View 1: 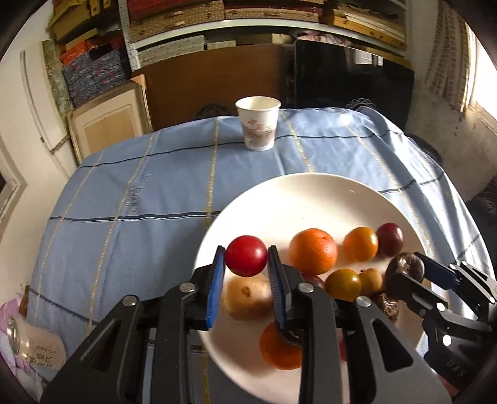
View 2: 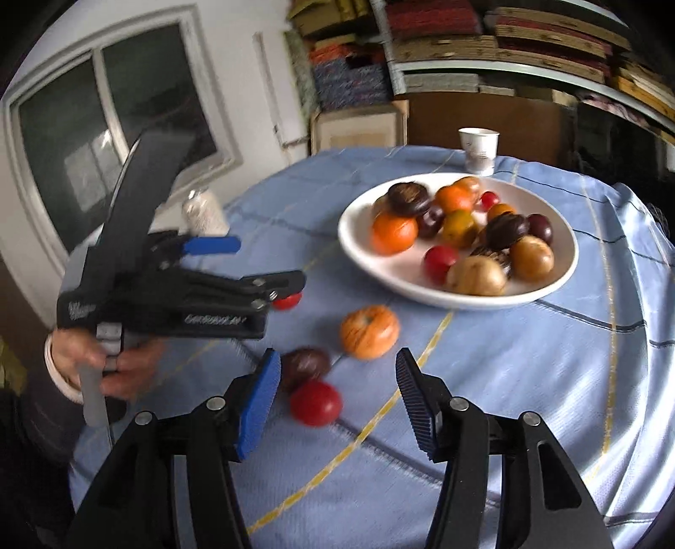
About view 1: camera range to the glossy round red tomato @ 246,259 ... 110mm
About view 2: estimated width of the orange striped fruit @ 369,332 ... 42mm
